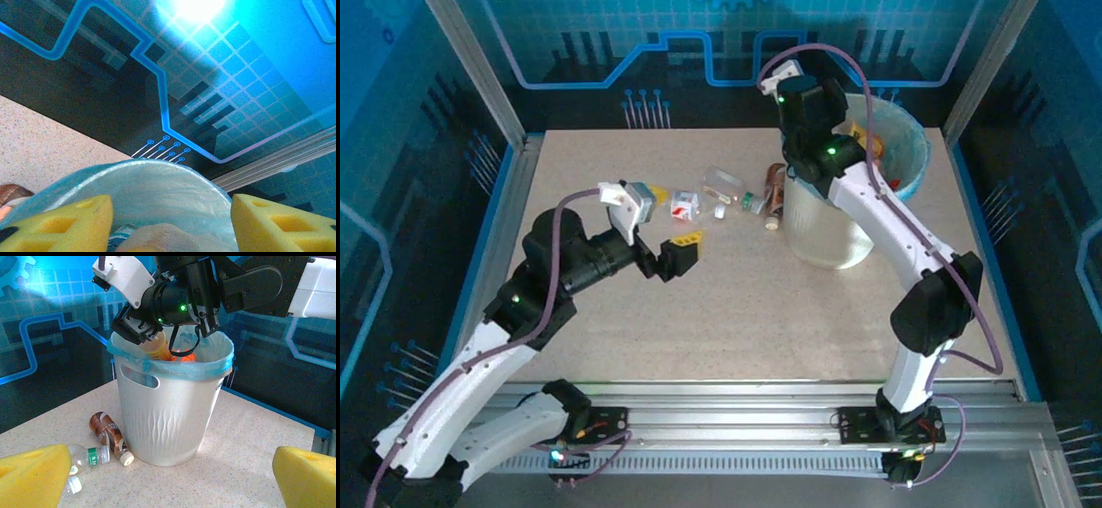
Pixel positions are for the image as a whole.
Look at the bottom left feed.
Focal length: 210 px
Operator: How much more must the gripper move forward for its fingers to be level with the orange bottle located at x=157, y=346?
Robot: Approx. 30.5 cm.
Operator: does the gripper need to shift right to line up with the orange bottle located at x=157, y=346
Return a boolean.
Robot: False
